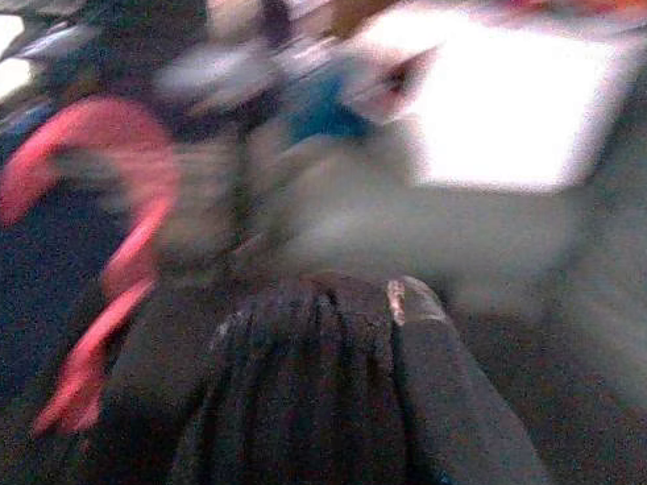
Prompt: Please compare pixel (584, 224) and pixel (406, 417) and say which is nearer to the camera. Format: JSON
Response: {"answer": "pixel (406, 417)"}

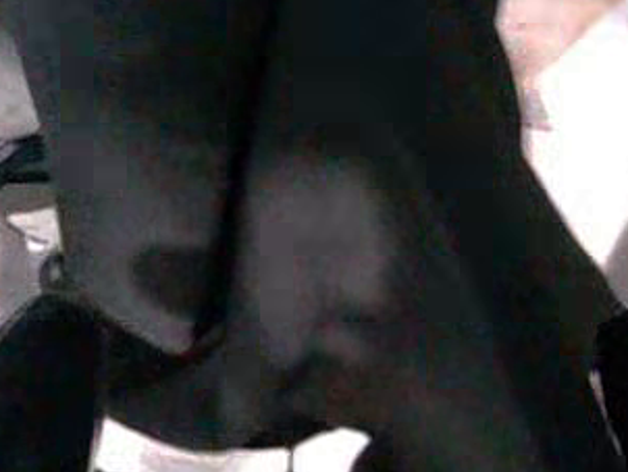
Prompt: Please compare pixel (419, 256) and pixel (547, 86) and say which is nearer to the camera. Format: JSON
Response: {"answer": "pixel (419, 256)"}

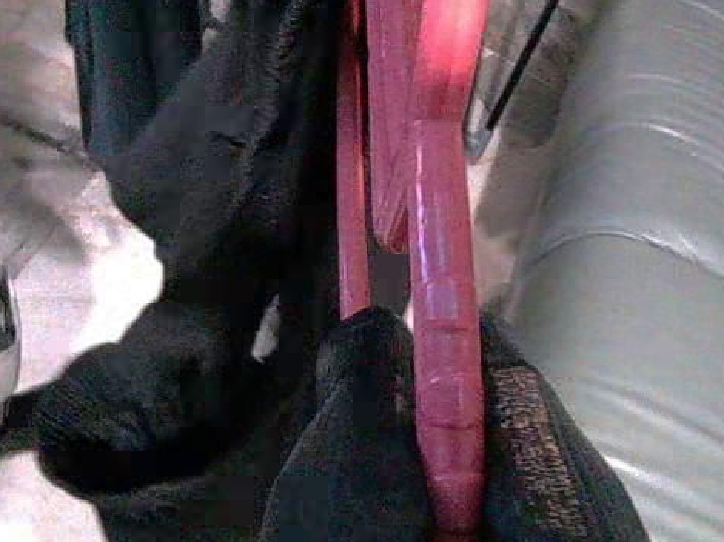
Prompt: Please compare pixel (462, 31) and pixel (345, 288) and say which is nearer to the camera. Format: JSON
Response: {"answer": "pixel (462, 31)"}

